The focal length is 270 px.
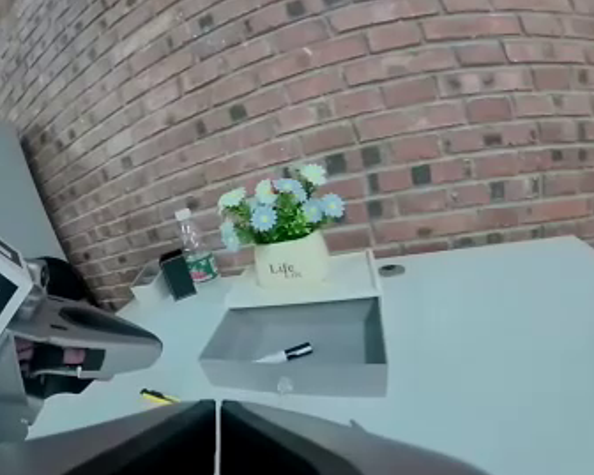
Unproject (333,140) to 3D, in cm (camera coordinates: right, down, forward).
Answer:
(8.4, -21.3, 58.9)

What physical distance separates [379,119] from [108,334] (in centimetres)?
61.0

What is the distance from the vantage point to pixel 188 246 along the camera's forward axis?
1.755 feet

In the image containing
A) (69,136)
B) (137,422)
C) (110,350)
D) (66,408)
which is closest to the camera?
(137,422)

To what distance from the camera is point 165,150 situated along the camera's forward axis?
0.641m

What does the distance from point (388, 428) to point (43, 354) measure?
1.050 feet

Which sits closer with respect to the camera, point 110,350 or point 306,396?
point 110,350

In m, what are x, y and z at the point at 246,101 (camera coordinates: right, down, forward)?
(-0.103, -0.317, 0.581)

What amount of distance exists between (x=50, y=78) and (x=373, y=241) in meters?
1.128

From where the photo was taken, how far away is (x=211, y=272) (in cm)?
55.6

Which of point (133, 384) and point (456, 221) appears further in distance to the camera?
point (456, 221)

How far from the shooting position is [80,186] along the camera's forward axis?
0.710m

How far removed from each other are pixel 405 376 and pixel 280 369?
0.509ft

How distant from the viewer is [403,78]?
0.529 m

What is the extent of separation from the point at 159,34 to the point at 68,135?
1.522 ft

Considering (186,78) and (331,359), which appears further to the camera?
(186,78)

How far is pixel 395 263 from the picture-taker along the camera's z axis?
0.593m

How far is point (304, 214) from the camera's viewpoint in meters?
0.396

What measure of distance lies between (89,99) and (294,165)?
65.6 centimetres

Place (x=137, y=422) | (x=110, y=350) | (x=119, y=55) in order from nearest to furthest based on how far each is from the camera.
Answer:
(x=137, y=422)
(x=110, y=350)
(x=119, y=55)

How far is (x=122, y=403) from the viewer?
29.6 centimetres

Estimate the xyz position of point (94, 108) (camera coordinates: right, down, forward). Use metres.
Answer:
(-0.577, -0.418, 0.616)

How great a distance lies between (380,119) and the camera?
1.842ft
